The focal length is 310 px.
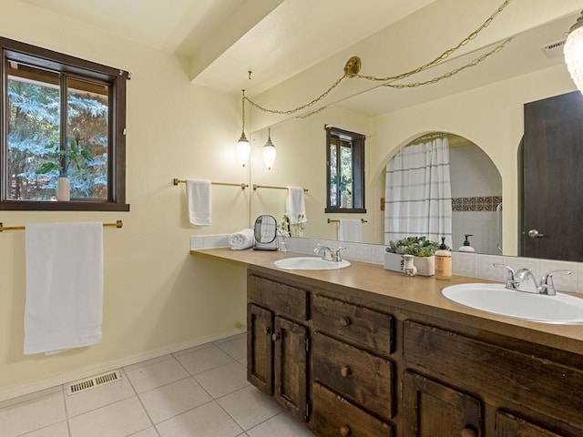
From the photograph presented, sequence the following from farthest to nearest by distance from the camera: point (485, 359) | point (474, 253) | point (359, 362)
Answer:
1. point (474, 253)
2. point (359, 362)
3. point (485, 359)

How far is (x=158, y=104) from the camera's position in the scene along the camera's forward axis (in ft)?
7.82

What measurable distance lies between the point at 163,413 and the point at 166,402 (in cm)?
11

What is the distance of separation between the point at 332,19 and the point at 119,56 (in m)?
1.55

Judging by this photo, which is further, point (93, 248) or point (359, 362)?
point (93, 248)

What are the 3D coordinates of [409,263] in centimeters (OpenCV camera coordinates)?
(57, 22, 149)

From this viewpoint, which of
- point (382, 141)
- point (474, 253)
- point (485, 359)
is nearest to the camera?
point (485, 359)

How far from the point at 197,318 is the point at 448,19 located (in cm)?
269

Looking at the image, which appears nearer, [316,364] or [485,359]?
[485,359]

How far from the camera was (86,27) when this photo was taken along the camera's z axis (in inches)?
81.6

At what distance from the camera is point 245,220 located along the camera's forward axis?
115 inches

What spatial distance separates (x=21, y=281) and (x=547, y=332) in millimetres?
2584

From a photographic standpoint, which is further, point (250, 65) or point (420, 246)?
point (250, 65)

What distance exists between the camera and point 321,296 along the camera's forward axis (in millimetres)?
1401

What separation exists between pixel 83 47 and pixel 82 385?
2.25 metres

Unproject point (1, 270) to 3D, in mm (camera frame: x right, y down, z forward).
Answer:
(-1751, 316, 1848)

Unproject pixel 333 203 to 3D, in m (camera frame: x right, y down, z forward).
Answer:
(0.30, -0.11, 2.20)

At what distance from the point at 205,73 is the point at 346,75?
1.13 meters

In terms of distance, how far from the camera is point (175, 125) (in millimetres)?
2473

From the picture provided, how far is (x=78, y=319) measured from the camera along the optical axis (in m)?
2.03

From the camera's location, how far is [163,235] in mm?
2428

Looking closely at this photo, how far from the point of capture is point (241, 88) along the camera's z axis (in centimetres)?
274

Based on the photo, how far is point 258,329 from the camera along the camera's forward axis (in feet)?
5.87
